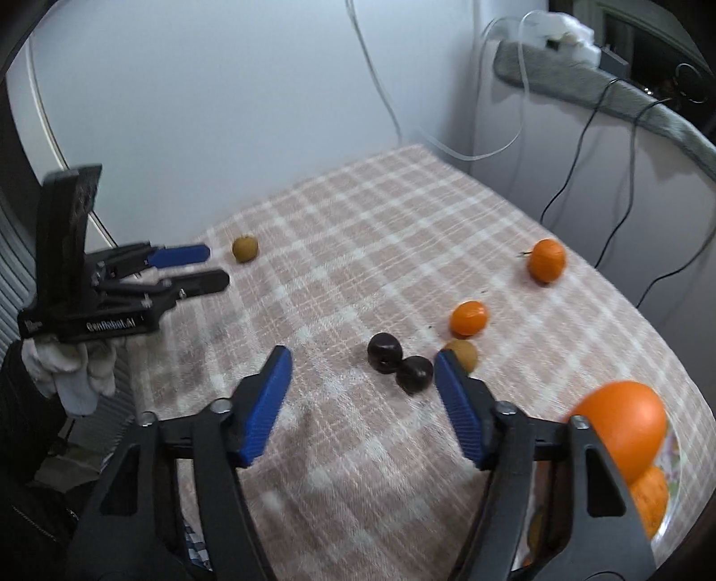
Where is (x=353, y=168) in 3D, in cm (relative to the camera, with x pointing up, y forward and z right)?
(15.6, 35.7, -1.0)

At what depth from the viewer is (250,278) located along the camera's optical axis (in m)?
0.25

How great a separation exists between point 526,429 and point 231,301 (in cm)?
23.9

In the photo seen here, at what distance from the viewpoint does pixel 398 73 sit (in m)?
0.31

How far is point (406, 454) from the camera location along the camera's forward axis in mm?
143

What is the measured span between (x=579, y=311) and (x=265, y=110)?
38.8 centimetres

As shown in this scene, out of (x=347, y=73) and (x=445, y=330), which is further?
(x=347, y=73)

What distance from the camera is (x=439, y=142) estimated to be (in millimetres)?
441

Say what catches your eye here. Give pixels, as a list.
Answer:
- plate (671, 505)

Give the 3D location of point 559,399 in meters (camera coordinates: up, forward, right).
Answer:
(-0.085, 0.147, 0.144)

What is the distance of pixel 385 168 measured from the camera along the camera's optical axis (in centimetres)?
34.9

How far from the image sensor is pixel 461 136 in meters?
0.46

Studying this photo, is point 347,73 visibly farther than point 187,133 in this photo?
Yes

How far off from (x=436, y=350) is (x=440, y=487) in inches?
3.82

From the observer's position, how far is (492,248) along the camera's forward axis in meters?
0.24

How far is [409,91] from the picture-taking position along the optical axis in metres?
0.34

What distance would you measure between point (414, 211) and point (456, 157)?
0.30m

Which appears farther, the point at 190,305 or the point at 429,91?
the point at 429,91
